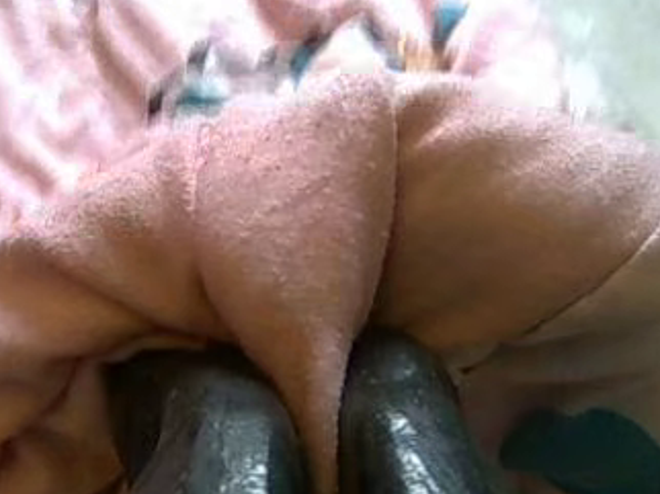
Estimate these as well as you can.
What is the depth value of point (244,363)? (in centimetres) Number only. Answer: 8.1
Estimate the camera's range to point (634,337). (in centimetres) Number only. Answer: 9.8
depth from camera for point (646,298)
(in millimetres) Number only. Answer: 91
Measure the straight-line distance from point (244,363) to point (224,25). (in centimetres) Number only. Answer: 50.6
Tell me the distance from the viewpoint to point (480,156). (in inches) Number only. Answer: 3.6
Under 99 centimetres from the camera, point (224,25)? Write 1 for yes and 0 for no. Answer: 1
